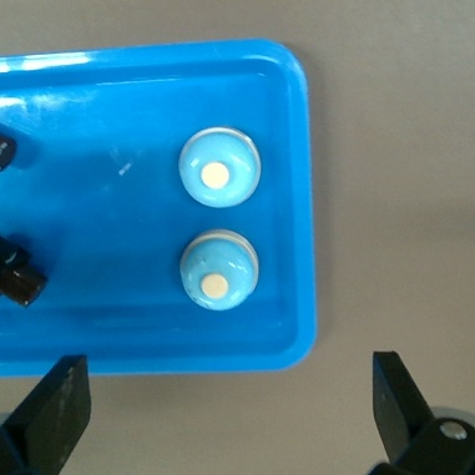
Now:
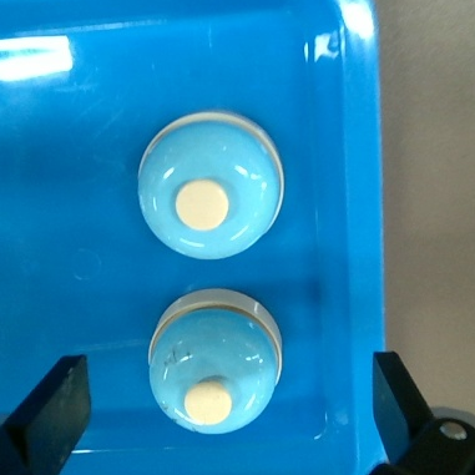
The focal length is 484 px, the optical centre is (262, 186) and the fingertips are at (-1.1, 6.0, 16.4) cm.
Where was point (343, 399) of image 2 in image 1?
[292, 298]
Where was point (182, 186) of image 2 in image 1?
[204, 166]
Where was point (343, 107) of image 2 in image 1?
[289, 127]
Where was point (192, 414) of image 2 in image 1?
[205, 291]
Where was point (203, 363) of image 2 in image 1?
[213, 265]
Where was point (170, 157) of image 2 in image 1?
[197, 151]
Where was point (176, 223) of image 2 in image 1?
[201, 185]
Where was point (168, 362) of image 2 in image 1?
[193, 264]
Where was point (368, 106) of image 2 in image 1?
[303, 127]
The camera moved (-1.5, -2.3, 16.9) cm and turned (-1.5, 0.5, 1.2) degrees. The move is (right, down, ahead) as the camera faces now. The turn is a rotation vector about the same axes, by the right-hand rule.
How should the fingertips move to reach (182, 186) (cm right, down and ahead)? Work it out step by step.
Match in image 1: (204, 166)
Lens distortion: small
Corrected for the turn = (204, 166) rotated by (1.5, -0.5, -1.2) degrees = (199, 155)
Disparity in y = 155 - 186 = -31 px
Pixels from centre = 155 - 186 = -31 px
Depth = (focal length * move down - pixels from centre * move ahead) / disparity = (484 * (-2.3) - (-31) * 16.9) / (-31) = (-1113.2 - (-523.9)) / (-31) = -589.3 / (-31) = 19.0 cm
Right of the camera = (x - centre x) * depth / focal length = (182 - 262) * 19.0 / 484 = -3.1 cm
Down from the camera = (y - centre y) * depth / focal length = (186 - 186) * 19.0 / 484 = 0.0 cm
Offset = (right, down, depth) - fingertips = (-3.1, 0.0, 19.0) - (-1.1, 6.0, 16.4) = (-2.0, -6.0, 2.6) cm
Is that point where the fingertips would close? no
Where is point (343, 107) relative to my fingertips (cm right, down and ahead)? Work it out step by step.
Match in image 1: (289, 127)
Lens distortion: small
Corrected for the turn = (289, 127) rotated by (1.5, -0.5, -1.2) degrees = (283, 114)
Disparity in x = 283 - 343 = -60 px
Pixels from centre = 283 - 262 = 21 px
Depth = (focal length * move right - pixels from centre * move ahead) / disparity = (484 * (-1.5) - 21 * 16.9) / (-60) = (-726 - 354.9) / (-60) = -1080.9 / (-60) = 18.0 cm
Right of the camera = (x - centre x) * depth / focal length = (343 - 262) * 18.0 / 484 = 3.0 cm
Down from the camera = (y - centre y) * depth / focal length = (107 - 186) * 18.0 / 484 = -2.9 cm
Offset = (right, down, depth) - fingertips = (3.0, -2.9, 18.0) - (-1.1, 6.0, 16.4) = (4.1, -8.9, 1.6) cm
Is that point where the fingertips would close? no
